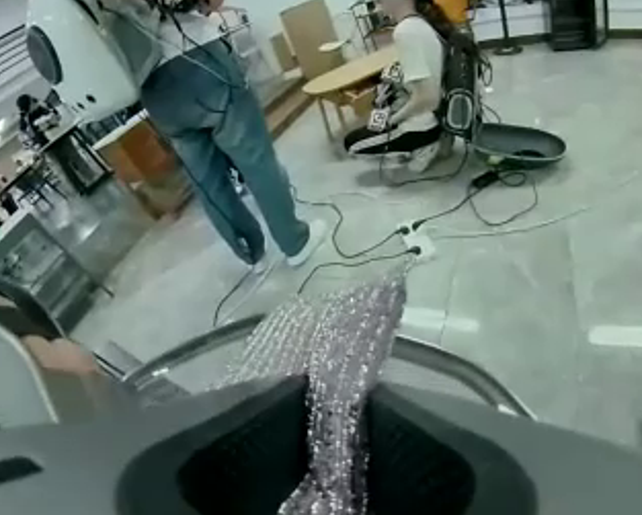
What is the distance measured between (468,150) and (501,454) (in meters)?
1.69

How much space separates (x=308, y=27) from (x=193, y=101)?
9.809 feet

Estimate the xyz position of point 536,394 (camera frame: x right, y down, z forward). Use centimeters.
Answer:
(56.2, 37.7, 68.6)

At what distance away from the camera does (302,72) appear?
3.33 m

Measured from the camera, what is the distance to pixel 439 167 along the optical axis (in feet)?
4.81

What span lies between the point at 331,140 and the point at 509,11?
2268 millimetres

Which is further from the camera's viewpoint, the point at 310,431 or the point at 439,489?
the point at 310,431

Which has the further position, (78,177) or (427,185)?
(78,177)

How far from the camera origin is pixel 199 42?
30.89 inches

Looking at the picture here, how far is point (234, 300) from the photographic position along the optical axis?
54.91 inches

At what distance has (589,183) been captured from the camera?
1015 mm

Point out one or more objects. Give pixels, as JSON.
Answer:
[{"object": "lid", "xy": [472, 364]}, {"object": "shiny mesh scrubber", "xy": [337, 390]}]

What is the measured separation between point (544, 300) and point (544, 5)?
2920mm

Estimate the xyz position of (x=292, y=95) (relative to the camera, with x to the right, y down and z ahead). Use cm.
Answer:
(-33.3, -177.7, 312.5)

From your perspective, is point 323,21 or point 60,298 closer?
point 60,298

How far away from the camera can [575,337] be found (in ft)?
2.37

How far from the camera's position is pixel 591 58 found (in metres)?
1.67

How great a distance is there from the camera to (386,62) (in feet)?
5.40
